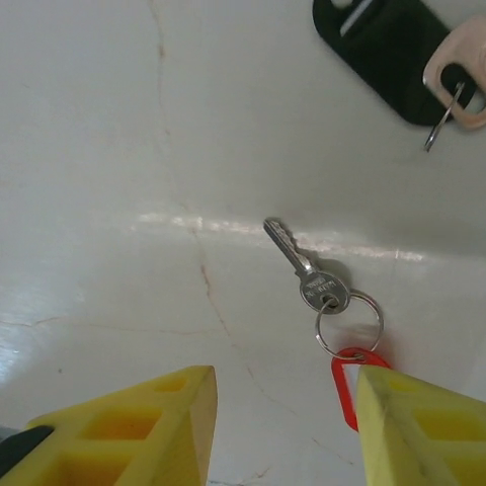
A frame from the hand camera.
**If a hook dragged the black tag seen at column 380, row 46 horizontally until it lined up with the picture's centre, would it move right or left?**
left

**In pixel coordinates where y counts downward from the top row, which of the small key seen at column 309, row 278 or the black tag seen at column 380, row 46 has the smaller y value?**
the black tag

